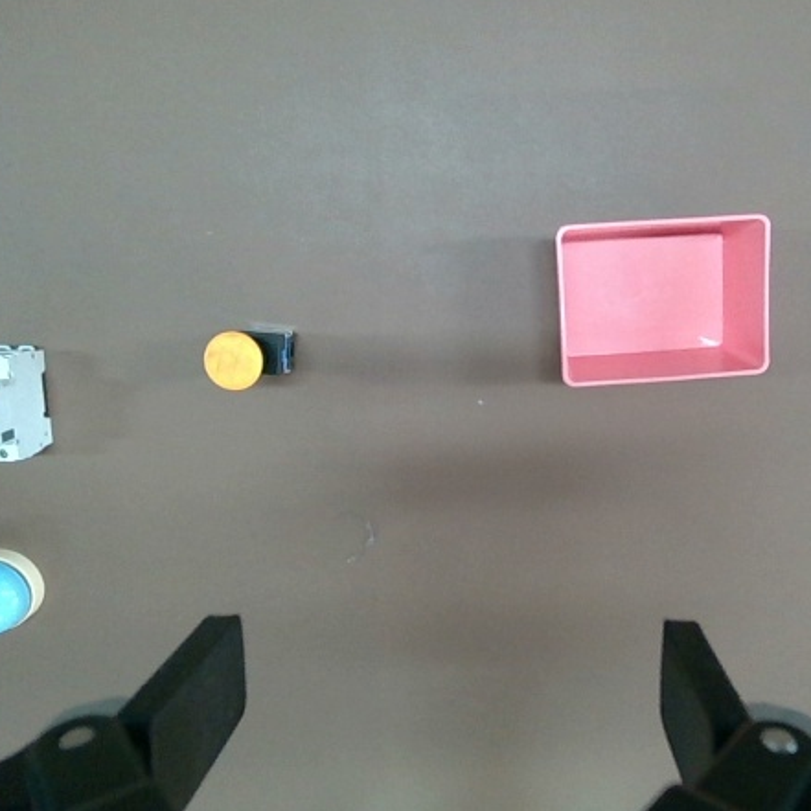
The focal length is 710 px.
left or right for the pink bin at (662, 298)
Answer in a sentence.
The lateral correction needed for the pink bin at (662, 298) is to the right.
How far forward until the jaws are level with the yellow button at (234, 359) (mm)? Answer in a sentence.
The forward distance from the fingertips along the gripper's axis to the yellow button at (234, 359) is 305 mm.
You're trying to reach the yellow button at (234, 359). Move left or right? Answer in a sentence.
The side of the gripper that the yellow button at (234, 359) is on is the left.
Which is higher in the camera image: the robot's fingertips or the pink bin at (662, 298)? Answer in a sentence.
The pink bin at (662, 298) is higher in the camera image.
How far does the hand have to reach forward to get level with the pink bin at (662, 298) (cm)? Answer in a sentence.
The fingertips would come level with the pink bin at (662, 298) after a forward move of 39.8 cm.
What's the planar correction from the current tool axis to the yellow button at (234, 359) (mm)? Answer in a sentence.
In the tool frame, pointing the fingers straight at the yellow button at (234, 359) calls for a shift of 163 mm to the left and 38 mm up.
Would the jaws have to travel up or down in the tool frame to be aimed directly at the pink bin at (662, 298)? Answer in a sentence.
In the tool frame, the vertical direction toward the pink bin at (662, 298) is up.
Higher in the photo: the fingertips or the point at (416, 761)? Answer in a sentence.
The fingertips are higher in the photo.
